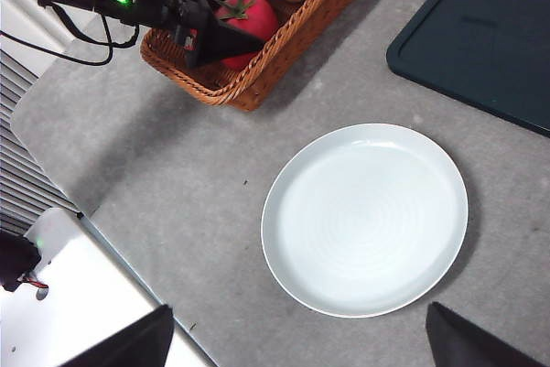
**how far in front of the tool tip is the white plate at (364, 214), along the approach
(Unit: centimetres) A rough figure will do.**
25 centimeters ahead.

**Should the hand be moved left or right to match up with the tomato at (253, 16)?**
From what I can see, left.

**How far forward, along the gripper's axis, is the tomato at (253, 16) from the tips of the jaws? (Unit: centimetres) A rough figure will do.**
The tomato at (253, 16) is 38 centimeters ahead.

**Please report the left/right offset of the white plate at (364, 214) from the gripper. (Unit: centimetres) A rough figure will do.**
Roughly 6 centimeters to the right.

